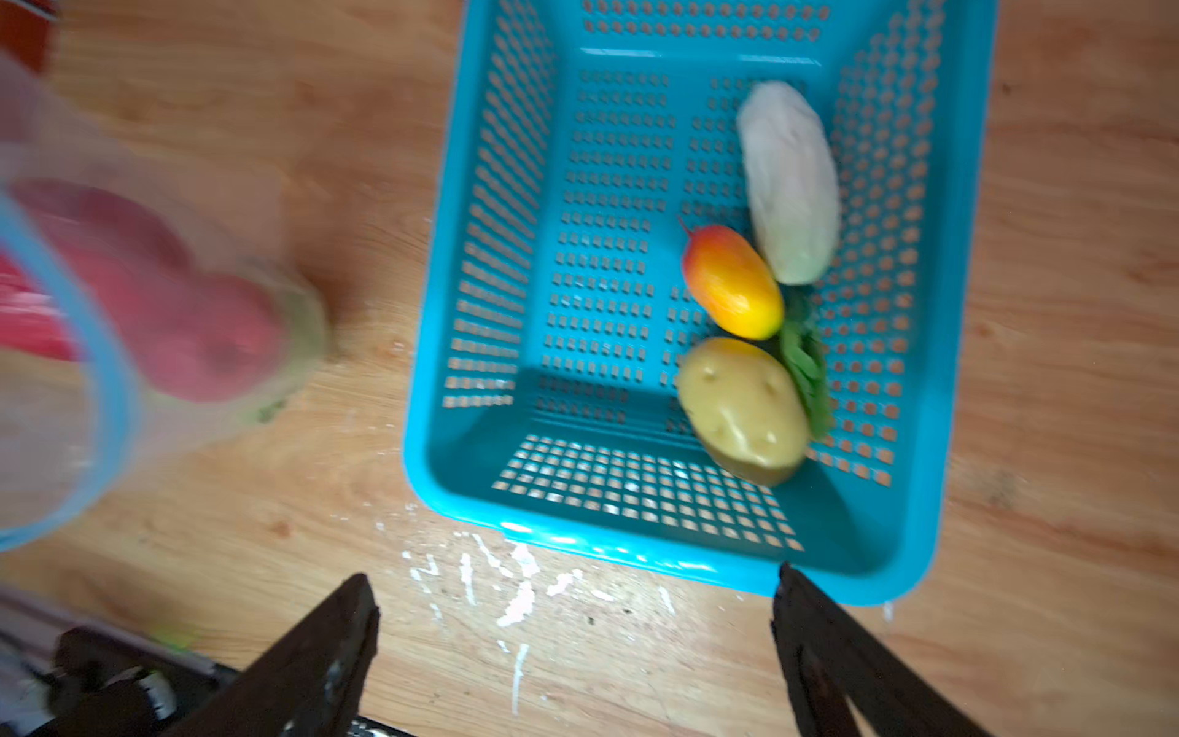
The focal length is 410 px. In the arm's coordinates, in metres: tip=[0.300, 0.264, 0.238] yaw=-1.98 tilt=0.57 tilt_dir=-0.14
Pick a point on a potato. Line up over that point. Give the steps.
Potato: pixel (739, 397)
Where the gripper would land: (619, 456)
Offset right in the picture ≈ 0.075 m
Offset up in the picture ≈ 0.038 m
Picture right, in the arm's axes = (cos(yaw), sin(yaw)) = (cos(-1.98), sin(-1.98)) = (-0.398, -0.917)
Picture up, in the arm's axes = (-sin(yaw), cos(yaw)) = (0.917, -0.398)
Move = offset right × picture right + offset up × picture up = 0.075 × (-0.398, -0.917) + 0.038 × (0.917, -0.398) = (0.005, -0.084) m
New position = tip + move = (0.300, 0.264) + (0.005, -0.084) = (0.305, 0.180) m
Length of the move = √(0.005² + (-0.084)²) = 0.084 m
Lined up before the move (within 0.02 m)? 0.084 ≥ 0.02, so no
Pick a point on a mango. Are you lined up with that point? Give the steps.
Mango: pixel (734, 290)
Where the gripper would land: (619, 456)
Offset right in the picture ≈ 0.075 m
Offset up in the picture ≈ 0.101 m
Picture right, in the arm's axes = (cos(yaw), sin(yaw)) = (cos(-1.98), sin(-1.98)) = (-0.398, -0.917)
Picture up, in the arm's axes = (-sin(yaw), cos(yaw)) = (0.917, -0.398)
Move = offset right × picture right + offset up × picture up = 0.075 × (-0.398, -0.917) + 0.101 × (0.917, -0.398) = (0.063, -0.109) m
New position = tip + move = (0.300, 0.264) + (0.063, -0.109) = (0.363, 0.155) m
Length of the move = √(0.063² + (-0.109)²) = 0.126 m
Lined up (within 0.02 m)? 0.126 ≥ 0.02, so no
